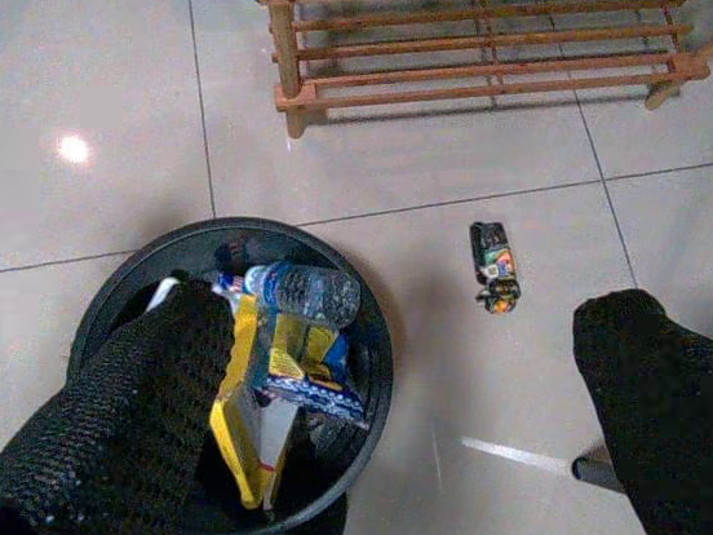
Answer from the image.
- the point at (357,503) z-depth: 64.4 centimetres
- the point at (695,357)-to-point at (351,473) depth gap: 35.5 centimetres
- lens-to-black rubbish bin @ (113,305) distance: 46.2 centimetres
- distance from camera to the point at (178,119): 77.3 centimetres
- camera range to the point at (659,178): 77.6 centimetres
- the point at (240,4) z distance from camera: 83.0 centimetres
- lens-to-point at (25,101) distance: 77.4 centimetres
